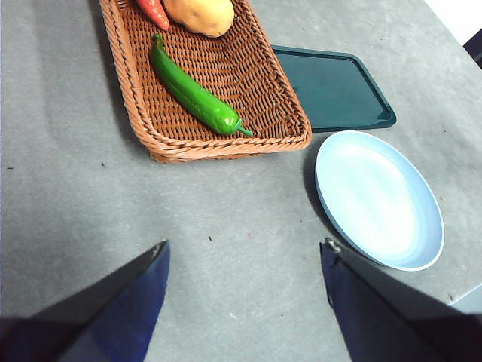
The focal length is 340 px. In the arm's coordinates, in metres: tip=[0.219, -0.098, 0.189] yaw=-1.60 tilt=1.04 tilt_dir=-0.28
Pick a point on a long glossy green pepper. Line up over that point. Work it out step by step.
Long glossy green pepper: pixel (194, 95)
Spot straight below the gripper: (156, 344)
Gap right in the image ≈ -0.006 m (measured in the arm's xy plane; from this camera angle, the point appears right of the landing spot)
Gap up in the image ≈ 0.236 m
Image right, in the arm's axes = (cos(yaw), sin(yaw)) = (cos(-1.60), sin(-1.60)) = (-0.029, -1.000)
Image up, in the arm's axes = (-sin(yaw), cos(yaw)) = (1.000, -0.029)
Move = gap right × image right + gap up × image up = -0.006 × (-0.029, -1.000) + 0.236 × (1.000, -0.029) = (0.236, -0.001) m
New position = tip + move = (0.219, -0.098) + (0.236, -0.001) = (0.455, -0.099) m
Length of the move = √(0.236² + (-0.001)²) = 0.236 m
Already lined up (within 0.02 m)? 0.236 ≥ 0.02, so no
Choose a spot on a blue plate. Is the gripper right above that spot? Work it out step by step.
Blue plate: pixel (380, 197)
Spot straight below the gripper: (156, 344)
Gap right in the image ≈ 0.274 m
Gap up in the image ≈ 0.205 m
Image right, in the arm's axes = (cos(yaw), sin(yaw)) = (cos(-1.60), sin(-1.60)) = (-0.029, -1.000)
Image up, in the arm's axes = (-sin(yaw), cos(yaw)) = (1.000, -0.029)
Move = gap right × image right + gap up × image up = 0.274 × (-0.029, -1.000) + 0.205 × (1.000, -0.029) = (0.197, -0.280) m
New position = tip + move = (0.219, -0.098) + (0.197, -0.280) = (0.416, -0.378) m
Length of the move = √(0.197² + (-0.280)²) = 0.342 m
Lined up (within 0.02 m)? 0.342 ≥ 0.02, so no
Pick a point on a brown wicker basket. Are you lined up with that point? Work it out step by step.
Brown wicker basket: pixel (136, 90)
Spot straight below the gripper: (156, 344)
Gap right in the image ≈ -0.062 m
Gap up in the image ≈ 0.190 m
Image right, in the arm's axes = (cos(yaw), sin(yaw)) = (cos(-1.60), sin(-1.60)) = (-0.029, -1.000)
Image up, in the arm's axes = (-sin(yaw), cos(yaw)) = (1.000, -0.029)
Move = gap right × image right + gap up × image up = -0.062 × (-0.029, -1.000) + 0.190 × (1.000, -0.029) = (0.192, 0.056) m
New position = tip + move = (0.219, -0.098) + (0.192, 0.056) = (0.411, -0.042) m
Length of the move = √(0.192² + 0.056²) = 0.200 m
Lined up (within 0.02 m)? 0.200 ≥ 0.02, so no
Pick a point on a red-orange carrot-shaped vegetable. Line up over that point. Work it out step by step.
Red-orange carrot-shaped vegetable: pixel (154, 11)
Spot straight below the gripper: (156, 344)
Gap right in the image ≈ -0.067 m
Gap up in the image ≈ 0.358 m
Image right, in the arm's axes = (cos(yaw), sin(yaw)) = (cos(-1.60), sin(-1.60)) = (-0.029, -1.000)
Image up, in the arm's axes = (-sin(yaw), cos(yaw)) = (1.000, -0.029)
Move = gap right × image right + gap up × image up = -0.067 × (-0.029, -1.000) + 0.358 × (1.000, -0.029) = (0.360, 0.057) m
New position = tip + move = (0.219, -0.098) + (0.360, 0.057) = (0.579, -0.041) m
Length of the move = √(0.360² + 0.057²) = 0.364 m
Already lined up (within 0.02 m)? 0.364 ≥ 0.02, so no
